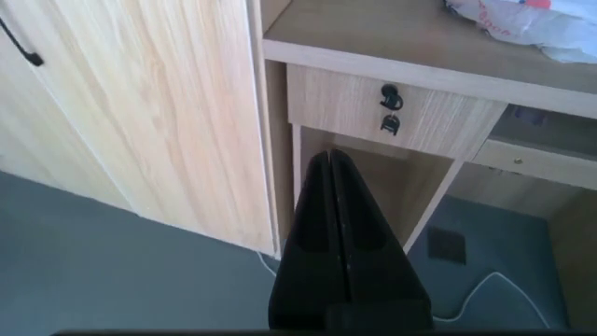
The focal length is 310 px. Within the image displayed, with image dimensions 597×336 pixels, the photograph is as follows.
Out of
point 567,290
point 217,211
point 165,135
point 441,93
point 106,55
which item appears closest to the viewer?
point 441,93

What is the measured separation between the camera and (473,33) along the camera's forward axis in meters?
0.425

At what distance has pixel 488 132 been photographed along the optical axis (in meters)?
0.436

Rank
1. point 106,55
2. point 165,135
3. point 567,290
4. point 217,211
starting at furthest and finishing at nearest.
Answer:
point 567,290
point 217,211
point 165,135
point 106,55

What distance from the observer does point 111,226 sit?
111.0 cm

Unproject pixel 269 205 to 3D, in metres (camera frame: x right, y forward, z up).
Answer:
(-0.064, 0.711, -0.072)

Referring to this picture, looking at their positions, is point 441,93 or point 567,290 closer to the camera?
point 441,93

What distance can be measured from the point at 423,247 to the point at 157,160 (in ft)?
2.898

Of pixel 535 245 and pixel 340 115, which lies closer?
pixel 340 115

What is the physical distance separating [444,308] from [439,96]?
784mm

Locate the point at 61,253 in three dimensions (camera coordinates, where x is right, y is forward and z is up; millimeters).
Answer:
(-818, 1054, -272)

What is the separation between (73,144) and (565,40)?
930 mm

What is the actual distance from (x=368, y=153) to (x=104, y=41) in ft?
2.759

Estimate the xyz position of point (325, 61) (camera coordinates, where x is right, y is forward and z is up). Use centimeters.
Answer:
(3.9, 40.9, 15.3)

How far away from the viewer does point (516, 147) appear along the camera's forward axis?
44.1 cm

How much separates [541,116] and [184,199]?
29.28 inches

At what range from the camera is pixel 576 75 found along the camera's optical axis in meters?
0.364

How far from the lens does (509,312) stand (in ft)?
3.029

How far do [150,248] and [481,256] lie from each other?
1145 mm

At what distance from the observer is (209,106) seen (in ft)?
1.665

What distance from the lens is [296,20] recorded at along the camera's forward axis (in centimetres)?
44.2

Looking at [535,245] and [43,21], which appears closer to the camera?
[43,21]

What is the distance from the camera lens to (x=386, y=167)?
3.429 ft
